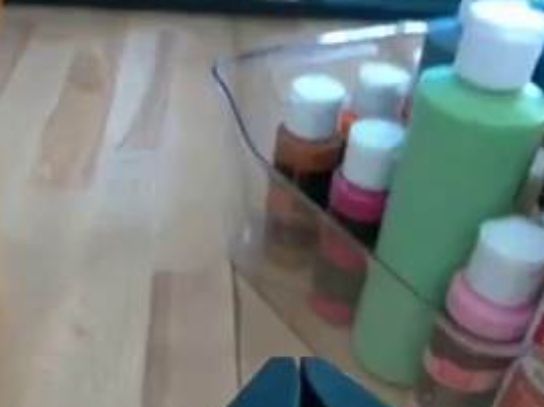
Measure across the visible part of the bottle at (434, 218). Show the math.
Physical size: about 16.2 cm
Endpoints: (370, 372), (524, 4)
Size in the image = sqrt((524 - 370)^2 + (372 - 4)^2) = 399 px
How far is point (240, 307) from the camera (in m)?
0.35
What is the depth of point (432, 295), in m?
0.27
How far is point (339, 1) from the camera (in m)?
0.69
